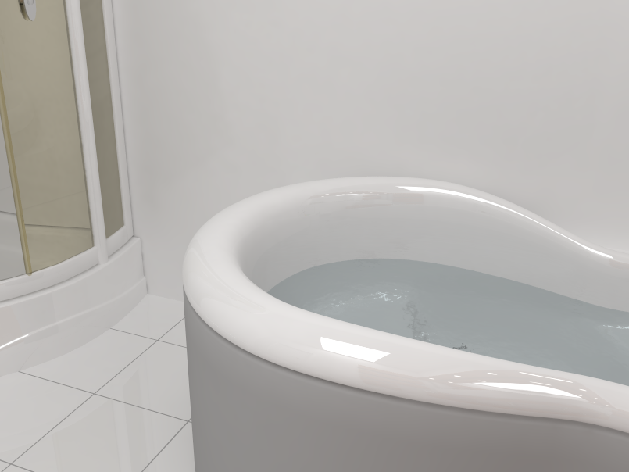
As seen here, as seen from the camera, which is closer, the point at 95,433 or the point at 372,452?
the point at 372,452

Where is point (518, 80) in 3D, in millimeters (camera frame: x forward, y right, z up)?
(1894, 561, 427)

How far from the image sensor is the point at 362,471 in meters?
1.25

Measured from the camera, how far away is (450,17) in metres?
1.90

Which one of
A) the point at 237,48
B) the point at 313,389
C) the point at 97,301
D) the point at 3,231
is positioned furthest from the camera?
the point at 3,231

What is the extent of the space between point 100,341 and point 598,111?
174 cm

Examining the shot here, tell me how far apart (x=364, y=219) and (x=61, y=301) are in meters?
1.04

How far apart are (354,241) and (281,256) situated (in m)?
0.25

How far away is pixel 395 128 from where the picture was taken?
2082 millimetres

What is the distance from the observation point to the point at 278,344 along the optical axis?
1.24m

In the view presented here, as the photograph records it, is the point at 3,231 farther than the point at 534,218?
Yes

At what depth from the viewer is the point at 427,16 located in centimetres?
193

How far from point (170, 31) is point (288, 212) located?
2.73 feet

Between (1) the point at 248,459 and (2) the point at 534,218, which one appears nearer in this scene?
(1) the point at 248,459

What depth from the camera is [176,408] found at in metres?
2.06

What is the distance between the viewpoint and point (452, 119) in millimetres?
2004

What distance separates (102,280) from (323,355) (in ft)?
4.65

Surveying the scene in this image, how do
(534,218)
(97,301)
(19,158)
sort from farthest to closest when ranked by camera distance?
(97,301), (19,158), (534,218)

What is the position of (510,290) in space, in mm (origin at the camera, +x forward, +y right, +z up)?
(1847, 523, -145)

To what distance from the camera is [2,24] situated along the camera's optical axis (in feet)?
6.27

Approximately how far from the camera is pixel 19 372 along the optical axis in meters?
2.22

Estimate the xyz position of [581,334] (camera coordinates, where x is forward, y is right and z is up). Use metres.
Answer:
(1.64, 0.63, -0.23)

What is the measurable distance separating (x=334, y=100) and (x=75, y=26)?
82 cm
